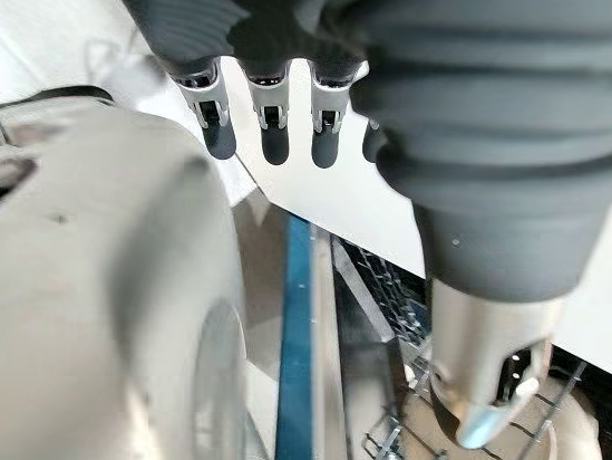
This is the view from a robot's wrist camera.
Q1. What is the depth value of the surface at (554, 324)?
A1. 6.7 centimeters.

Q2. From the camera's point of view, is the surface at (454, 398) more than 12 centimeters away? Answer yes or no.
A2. No.

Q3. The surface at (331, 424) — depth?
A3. 40.3 centimeters.

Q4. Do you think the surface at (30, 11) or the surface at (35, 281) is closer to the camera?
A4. The surface at (35, 281).

